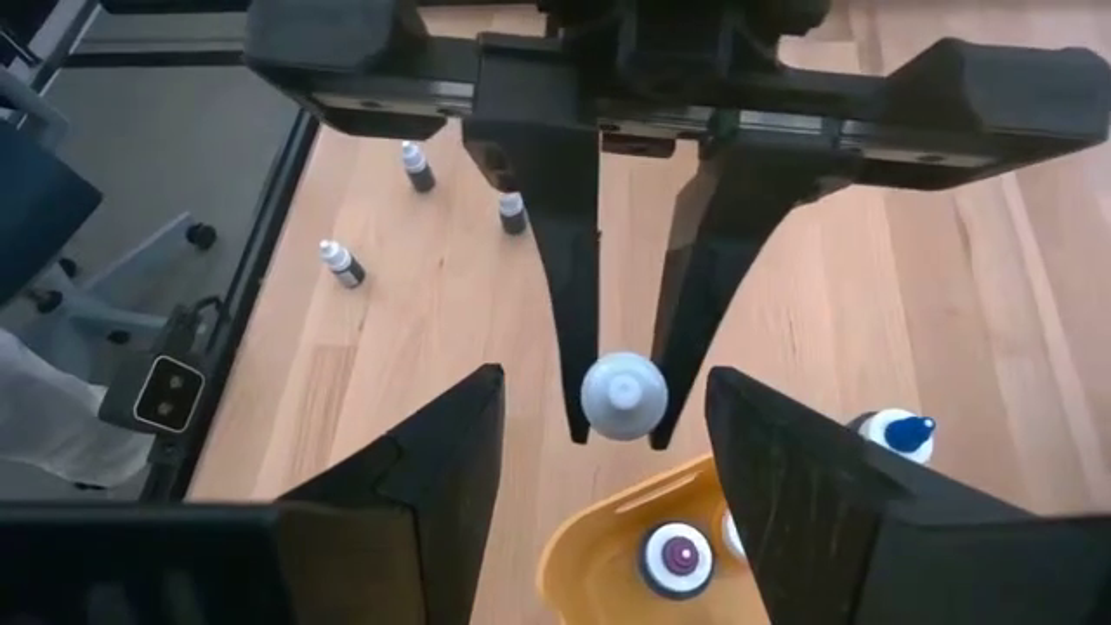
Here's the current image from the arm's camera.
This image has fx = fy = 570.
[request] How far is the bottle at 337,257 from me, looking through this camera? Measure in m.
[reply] It's about 0.401 m away.
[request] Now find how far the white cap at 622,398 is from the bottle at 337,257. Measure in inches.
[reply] I get 13.3 in.
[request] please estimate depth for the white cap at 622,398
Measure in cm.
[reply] It's about 11.4 cm away.
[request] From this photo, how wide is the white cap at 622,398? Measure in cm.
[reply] Roughly 1.8 cm.
